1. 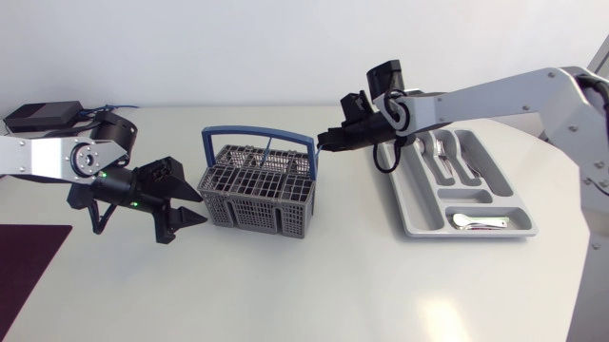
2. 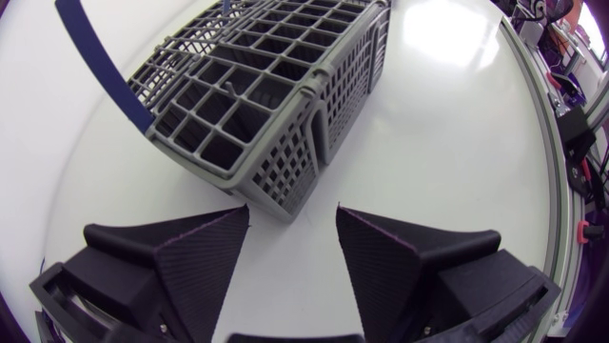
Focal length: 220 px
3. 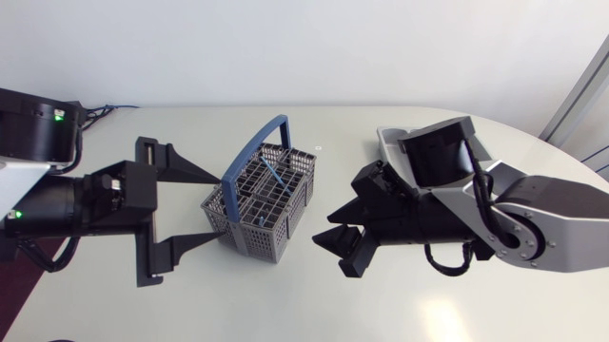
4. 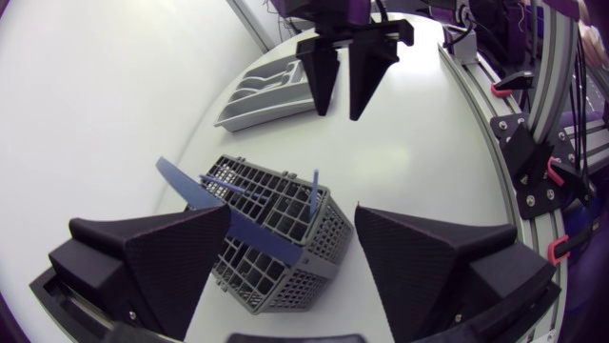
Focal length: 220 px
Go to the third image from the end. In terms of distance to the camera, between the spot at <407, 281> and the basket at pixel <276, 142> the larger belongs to the basket at pixel <276, 142>.
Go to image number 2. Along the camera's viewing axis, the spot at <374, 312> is 0.061 meters out.
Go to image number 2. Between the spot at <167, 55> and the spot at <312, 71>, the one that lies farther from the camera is the spot at <167, 55>.
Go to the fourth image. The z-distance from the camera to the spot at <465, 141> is 0.268 meters.
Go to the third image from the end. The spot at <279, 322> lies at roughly 0.142 meters from the camera.
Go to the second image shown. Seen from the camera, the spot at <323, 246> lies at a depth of 0.168 meters.
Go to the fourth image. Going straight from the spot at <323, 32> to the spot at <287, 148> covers 0.285 meters.
